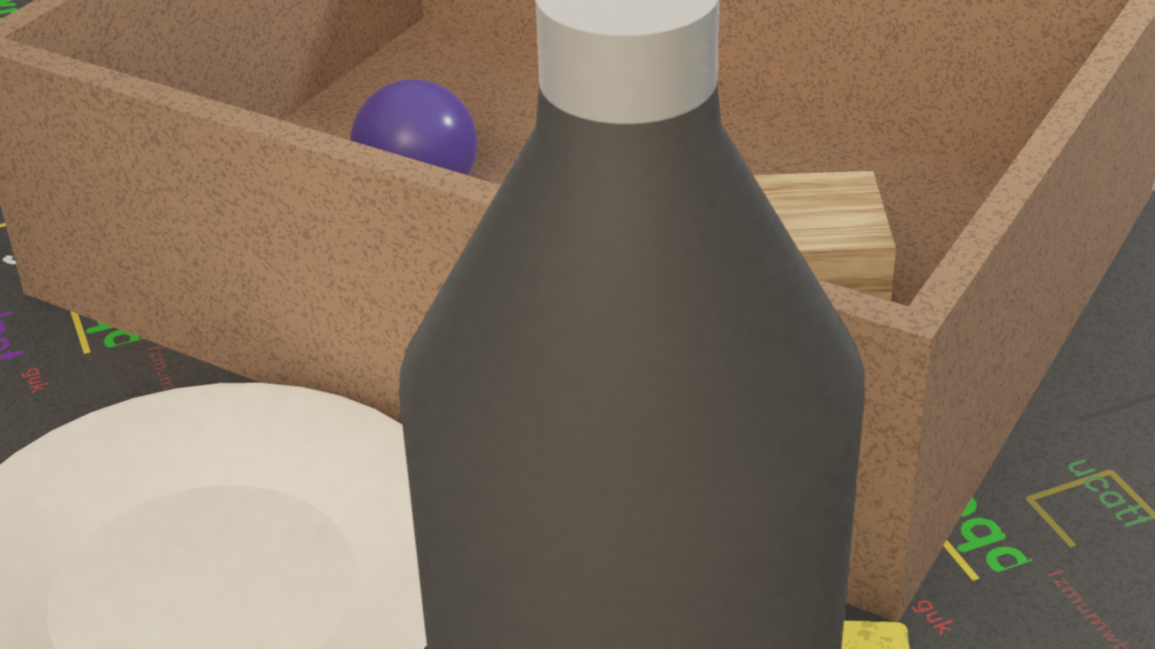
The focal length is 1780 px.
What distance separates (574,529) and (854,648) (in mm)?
268

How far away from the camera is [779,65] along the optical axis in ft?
2.804

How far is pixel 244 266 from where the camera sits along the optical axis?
2.221 ft

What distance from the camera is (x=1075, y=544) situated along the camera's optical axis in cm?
62.6

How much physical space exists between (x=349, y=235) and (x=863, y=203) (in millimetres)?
211

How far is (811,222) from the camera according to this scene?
0.704 m

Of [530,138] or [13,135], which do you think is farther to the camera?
[13,135]

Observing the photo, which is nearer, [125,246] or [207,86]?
[125,246]

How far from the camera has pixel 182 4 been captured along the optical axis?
78.3cm

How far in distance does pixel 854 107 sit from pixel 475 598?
1.839ft

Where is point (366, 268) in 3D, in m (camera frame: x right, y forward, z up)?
(-0.076, 0.641, 0.020)

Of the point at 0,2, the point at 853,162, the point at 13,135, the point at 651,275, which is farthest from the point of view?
the point at 0,2

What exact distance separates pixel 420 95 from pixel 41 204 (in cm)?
16.6

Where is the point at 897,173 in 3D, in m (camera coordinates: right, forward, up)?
(0.147, 0.819, 0.069)

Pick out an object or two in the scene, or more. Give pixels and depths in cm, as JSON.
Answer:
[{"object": "ball", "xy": [419, 124], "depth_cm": 76.9}]

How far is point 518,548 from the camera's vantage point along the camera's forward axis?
31.2 centimetres

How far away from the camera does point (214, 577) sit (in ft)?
2.030

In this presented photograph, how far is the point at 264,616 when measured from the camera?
1.979 ft
